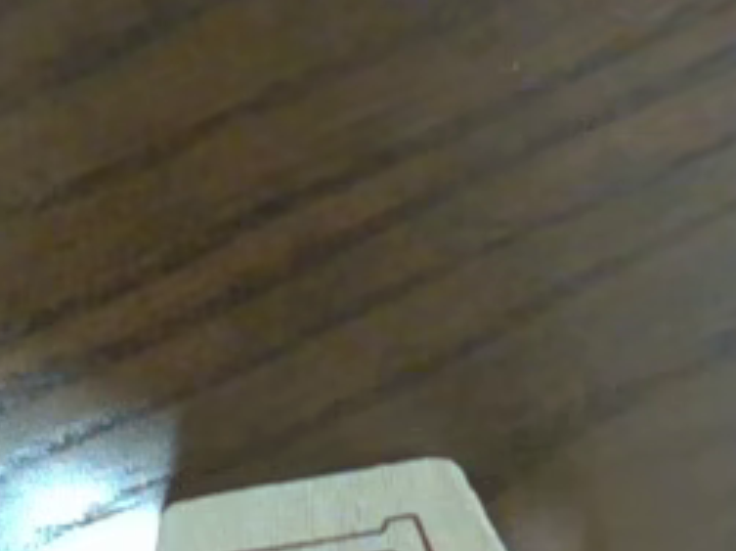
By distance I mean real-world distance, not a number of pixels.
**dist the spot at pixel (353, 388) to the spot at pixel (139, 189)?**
~1.1 in.

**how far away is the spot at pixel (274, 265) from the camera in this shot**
~3.4 in.

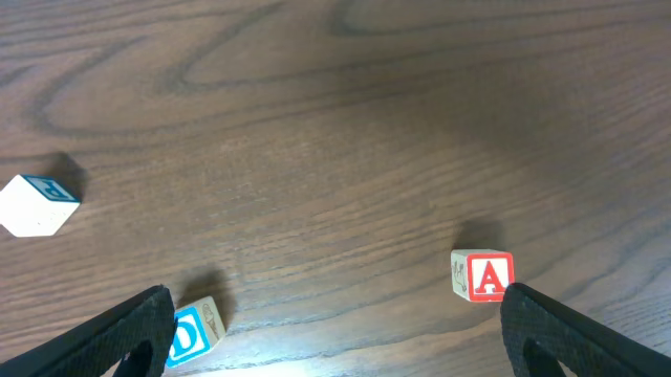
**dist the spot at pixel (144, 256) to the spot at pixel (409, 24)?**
~10.4 in.

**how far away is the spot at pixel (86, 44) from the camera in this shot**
~10.3 in.

